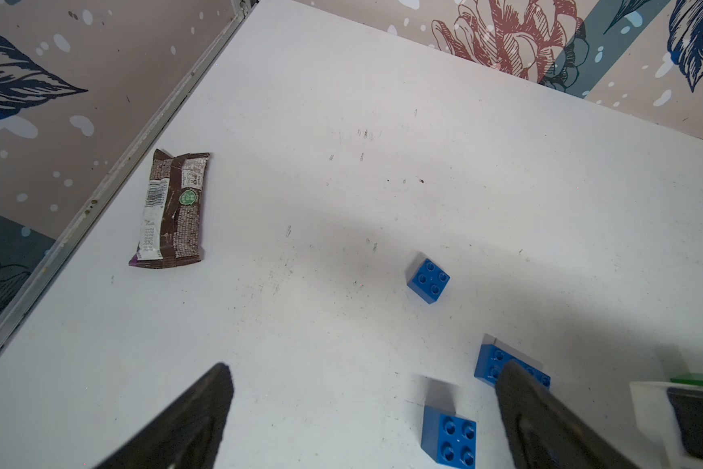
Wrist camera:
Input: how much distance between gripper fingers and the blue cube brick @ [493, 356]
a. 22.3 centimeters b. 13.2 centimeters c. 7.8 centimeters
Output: a. 22.3 centimeters
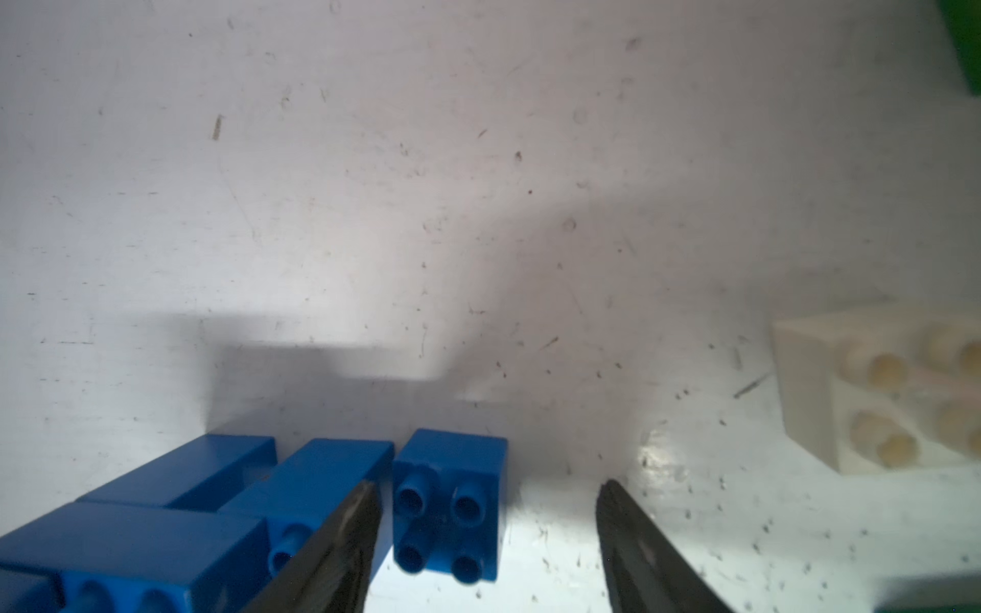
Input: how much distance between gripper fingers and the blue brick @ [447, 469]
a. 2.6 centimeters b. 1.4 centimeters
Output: b. 1.4 centimeters
